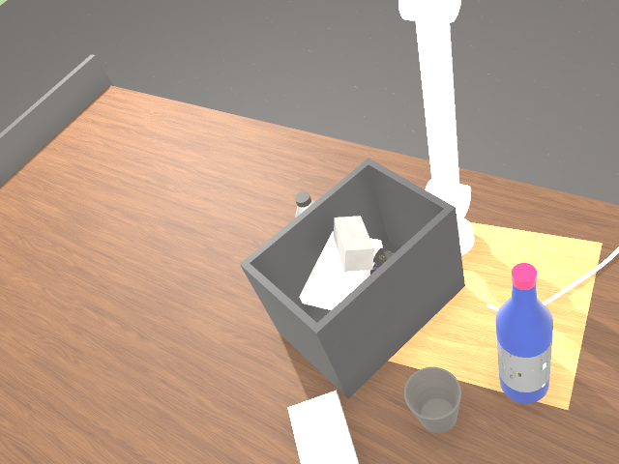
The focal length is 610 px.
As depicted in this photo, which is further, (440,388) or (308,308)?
(308,308)

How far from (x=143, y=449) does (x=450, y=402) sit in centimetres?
54.2

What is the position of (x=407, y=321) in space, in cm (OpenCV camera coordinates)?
(16.8, 15.3, 104.9)

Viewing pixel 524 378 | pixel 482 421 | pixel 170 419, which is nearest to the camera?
pixel 524 378

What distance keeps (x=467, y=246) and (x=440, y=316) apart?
15.1 cm

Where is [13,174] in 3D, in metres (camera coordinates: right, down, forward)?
(-0.850, -0.165, 1.756)

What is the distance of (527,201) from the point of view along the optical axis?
1.216 metres

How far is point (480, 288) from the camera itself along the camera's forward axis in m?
1.117

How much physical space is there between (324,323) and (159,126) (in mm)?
1034

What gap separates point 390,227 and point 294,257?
0.223 m

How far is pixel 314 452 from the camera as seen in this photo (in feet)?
3.214

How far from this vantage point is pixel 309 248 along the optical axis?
108.9cm

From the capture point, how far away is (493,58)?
108.49 inches

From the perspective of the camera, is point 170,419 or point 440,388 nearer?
point 440,388

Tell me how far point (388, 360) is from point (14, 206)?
3.746 feet

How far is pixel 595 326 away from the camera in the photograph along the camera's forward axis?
1015 mm

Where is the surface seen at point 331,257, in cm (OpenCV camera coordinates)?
(3.7, 4.4, 104.2)

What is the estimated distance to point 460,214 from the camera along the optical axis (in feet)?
3.559

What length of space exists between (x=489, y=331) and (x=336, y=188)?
0.363 meters

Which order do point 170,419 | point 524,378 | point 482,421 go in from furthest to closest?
point 170,419 → point 482,421 → point 524,378

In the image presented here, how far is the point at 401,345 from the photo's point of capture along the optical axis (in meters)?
1.079

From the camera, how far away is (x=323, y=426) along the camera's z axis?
100.4cm

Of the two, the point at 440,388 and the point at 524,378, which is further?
the point at 440,388
